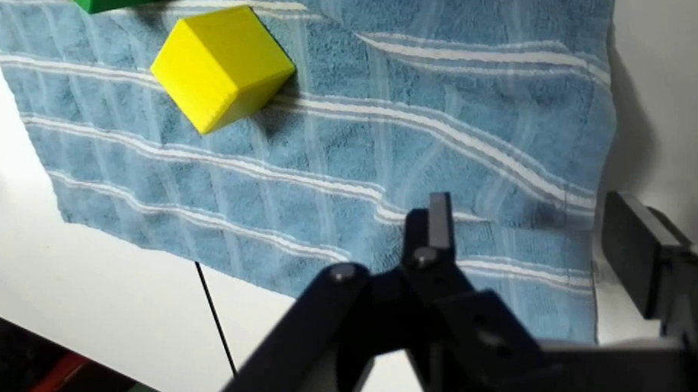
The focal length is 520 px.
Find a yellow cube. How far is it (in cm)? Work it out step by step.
Location: (223, 68)
Edge pixels: (183, 19), (256, 110)
Apparent size = √((256 − 183)² + (110 − 19)²) = 117 px
True size ≈ 6.4 cm
Distance from the camera = focal length × true size ÷ apparent size = 520 × 6.4 ÷ 117 = 28.4 cm
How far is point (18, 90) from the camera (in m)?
0.477
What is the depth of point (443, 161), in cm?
27.0
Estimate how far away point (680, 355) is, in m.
0.089
